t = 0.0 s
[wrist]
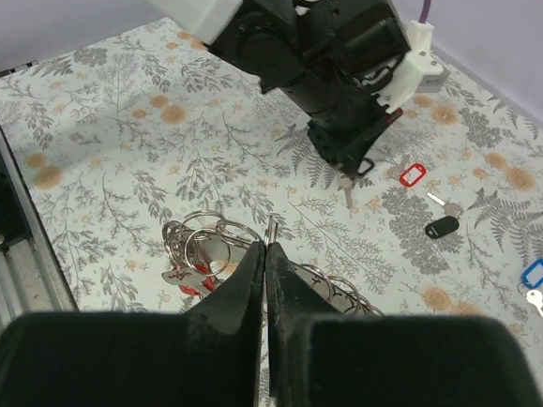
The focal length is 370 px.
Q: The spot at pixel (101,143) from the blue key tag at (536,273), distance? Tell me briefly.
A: About 617 mm apart.
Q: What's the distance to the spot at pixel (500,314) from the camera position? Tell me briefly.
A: 428 mm, roughly.
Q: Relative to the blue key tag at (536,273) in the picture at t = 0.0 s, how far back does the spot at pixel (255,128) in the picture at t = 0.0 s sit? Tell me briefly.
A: Roughly 116 mm farther from the camera.
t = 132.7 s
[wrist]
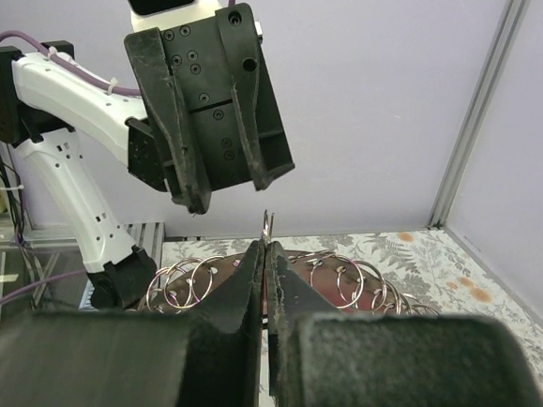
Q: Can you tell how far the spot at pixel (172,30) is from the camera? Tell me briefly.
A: Depth: 211 mm.
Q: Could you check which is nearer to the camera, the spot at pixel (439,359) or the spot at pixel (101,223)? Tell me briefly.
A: The spot at pixel (439,359) is in front.
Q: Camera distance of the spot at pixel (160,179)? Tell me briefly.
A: Its depth is about 338 mm.
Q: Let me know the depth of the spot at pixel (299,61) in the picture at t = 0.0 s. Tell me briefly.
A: It's 304 mm away.
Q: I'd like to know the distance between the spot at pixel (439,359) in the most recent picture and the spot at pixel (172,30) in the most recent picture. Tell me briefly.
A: Best guess: 224 mm.
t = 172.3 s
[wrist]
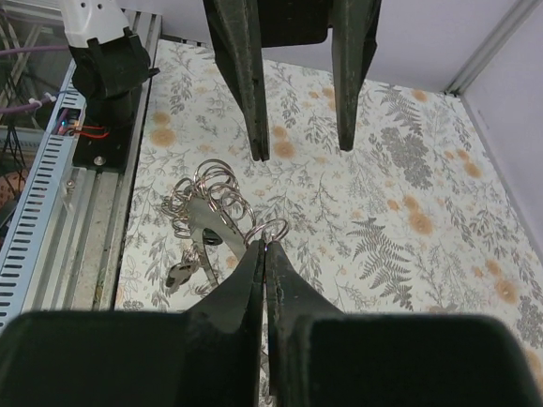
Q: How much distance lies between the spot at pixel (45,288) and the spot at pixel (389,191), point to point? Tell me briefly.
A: Looks like 537 mm.
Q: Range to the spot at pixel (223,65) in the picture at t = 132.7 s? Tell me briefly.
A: Depth: 214 mm.
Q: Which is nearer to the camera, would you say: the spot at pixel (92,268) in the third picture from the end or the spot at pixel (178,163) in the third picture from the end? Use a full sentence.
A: The spot at pixel (92,268) in the third picture from the end is nearer the lens.
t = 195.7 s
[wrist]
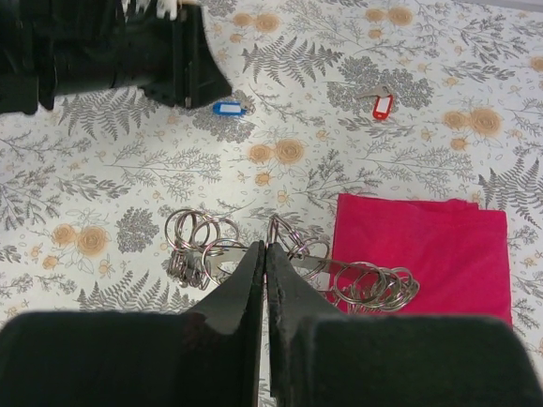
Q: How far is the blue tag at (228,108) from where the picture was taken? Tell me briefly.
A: 535 mm from the camera.
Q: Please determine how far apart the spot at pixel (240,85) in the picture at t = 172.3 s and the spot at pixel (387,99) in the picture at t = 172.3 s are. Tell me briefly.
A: Estimated: 730 mm.
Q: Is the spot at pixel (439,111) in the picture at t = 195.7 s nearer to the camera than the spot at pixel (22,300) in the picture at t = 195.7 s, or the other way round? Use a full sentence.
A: That's the spot at pixel (22,300) in the picture at t = 195.7 s.
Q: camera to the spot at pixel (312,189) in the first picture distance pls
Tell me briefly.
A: 511 mm.
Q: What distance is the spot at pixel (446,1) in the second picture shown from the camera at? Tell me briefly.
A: 724 mm.
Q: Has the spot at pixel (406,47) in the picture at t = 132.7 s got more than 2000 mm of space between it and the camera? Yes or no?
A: No
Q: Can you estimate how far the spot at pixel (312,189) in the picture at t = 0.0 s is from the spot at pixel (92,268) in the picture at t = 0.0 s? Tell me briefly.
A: My estimate is 301 mm.
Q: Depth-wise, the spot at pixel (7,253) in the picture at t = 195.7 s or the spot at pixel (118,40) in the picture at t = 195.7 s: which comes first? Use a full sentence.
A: That's the spot at pixel (118,40) in the picture at t = 195.7 s.
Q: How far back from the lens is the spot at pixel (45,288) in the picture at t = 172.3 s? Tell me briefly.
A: Somewhere near 415 mm.
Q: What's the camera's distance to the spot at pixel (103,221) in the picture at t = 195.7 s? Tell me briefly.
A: About 485 mm.
